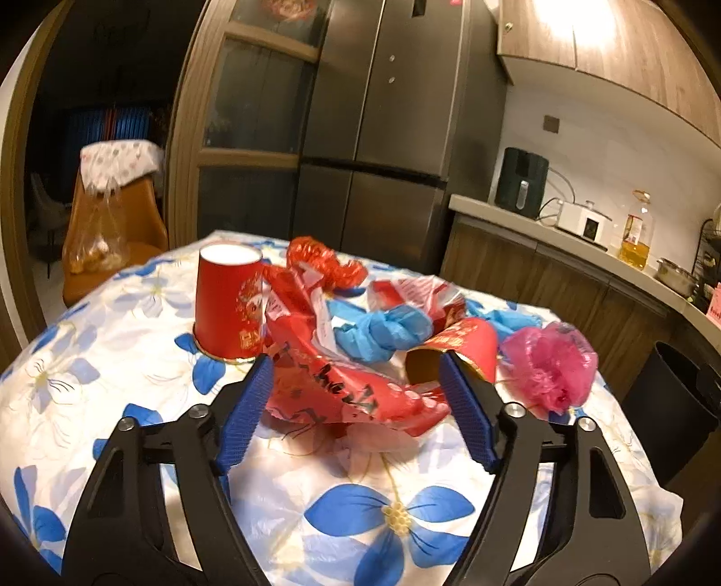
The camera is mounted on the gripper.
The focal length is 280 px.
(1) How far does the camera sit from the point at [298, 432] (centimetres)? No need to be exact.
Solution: 16 cm
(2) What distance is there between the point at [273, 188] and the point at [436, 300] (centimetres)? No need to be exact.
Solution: 118 cm
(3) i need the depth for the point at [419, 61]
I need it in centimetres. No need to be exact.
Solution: 70 cm
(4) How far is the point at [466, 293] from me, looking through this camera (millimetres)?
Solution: 492 mm
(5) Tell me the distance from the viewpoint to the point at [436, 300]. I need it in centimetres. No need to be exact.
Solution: 27 cm
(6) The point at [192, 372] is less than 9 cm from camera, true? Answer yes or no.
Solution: no
